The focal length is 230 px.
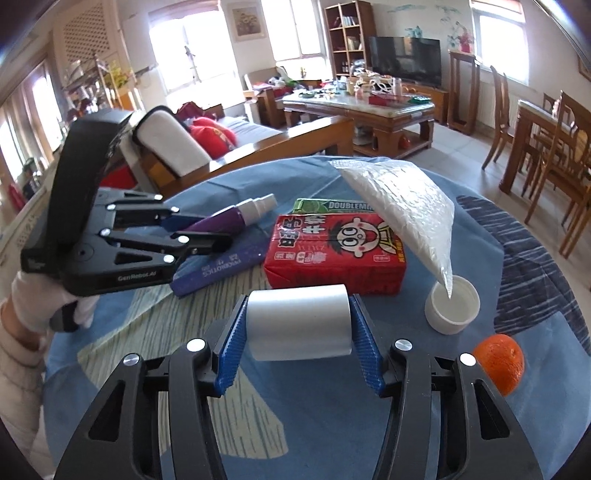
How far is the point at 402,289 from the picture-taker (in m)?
0.153

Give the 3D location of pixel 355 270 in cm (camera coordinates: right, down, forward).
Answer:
(3.7, 1.4, 13.6)

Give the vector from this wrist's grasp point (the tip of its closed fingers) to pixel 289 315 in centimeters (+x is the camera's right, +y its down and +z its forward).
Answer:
(-0.4, -0.5, -2.4)

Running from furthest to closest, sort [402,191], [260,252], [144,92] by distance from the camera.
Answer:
[144,92] → [260,252] → [402,191]

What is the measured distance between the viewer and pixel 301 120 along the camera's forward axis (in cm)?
237.2

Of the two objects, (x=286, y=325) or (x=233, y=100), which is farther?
(x=233, y=100)

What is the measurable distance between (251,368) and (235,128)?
2227mm

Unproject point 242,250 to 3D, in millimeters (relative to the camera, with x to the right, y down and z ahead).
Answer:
(-44, 2, 185)

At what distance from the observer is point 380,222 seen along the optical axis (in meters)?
0.151

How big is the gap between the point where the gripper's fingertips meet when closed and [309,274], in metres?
0.025

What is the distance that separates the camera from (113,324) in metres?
0.166

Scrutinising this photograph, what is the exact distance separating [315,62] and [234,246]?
462.4 centimetres

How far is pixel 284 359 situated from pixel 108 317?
0.202 meters

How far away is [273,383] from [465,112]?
3.695m

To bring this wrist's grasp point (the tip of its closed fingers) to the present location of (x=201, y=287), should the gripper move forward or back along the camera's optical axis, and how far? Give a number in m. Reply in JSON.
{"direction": "forward", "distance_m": 0.052}

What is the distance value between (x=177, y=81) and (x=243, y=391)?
3688mm

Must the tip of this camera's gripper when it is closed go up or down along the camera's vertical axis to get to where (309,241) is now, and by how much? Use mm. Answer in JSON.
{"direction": "up", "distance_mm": 41}

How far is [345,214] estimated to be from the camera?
0.161 m

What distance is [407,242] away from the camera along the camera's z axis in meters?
0.127

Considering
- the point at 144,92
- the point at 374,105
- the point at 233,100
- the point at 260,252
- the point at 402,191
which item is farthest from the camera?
the point at 233,100

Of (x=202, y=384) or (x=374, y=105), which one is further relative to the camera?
(x=374, y=105)

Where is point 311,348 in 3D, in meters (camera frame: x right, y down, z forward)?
(0.008, 0.048, 0.102)

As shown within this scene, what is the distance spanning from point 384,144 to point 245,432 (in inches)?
75.55

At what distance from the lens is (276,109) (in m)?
2.533

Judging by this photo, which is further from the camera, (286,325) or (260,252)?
(260,252)

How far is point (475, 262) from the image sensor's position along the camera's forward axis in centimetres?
15.0

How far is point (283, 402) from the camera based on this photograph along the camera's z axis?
114mm
